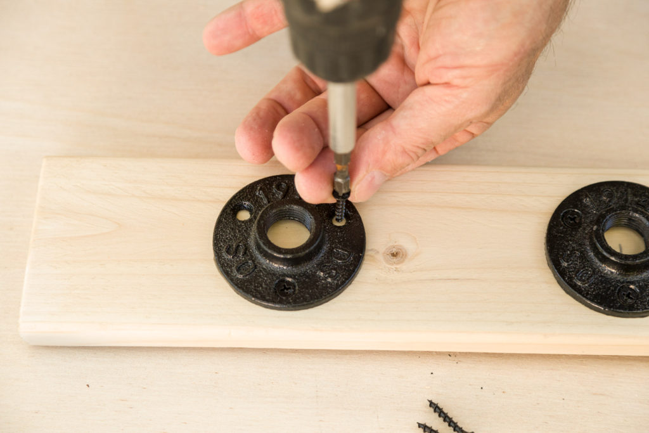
The estimated depth of the flange threaded hole at (289, 226) from the camera is forty-five centimetres.
The black pipe flange at (286, 264) has a depth from the camera of forty-two centimetres.
From the lens, pixel (528, 341) is about forty-two centimetres away.
Relative to the camera, pixel (160, 247) sits at a depth of forty-three centimetres.
Pixel (104, 227) has a depth from the camera of forty-four centimetres.
From where the picture was taken, pixel (442, 31) is about forty-two centimetres away.
The direct distance between the black pipe flange at (286, 264) and the flange threaded hole at (289, 226) works out to three centimetres.
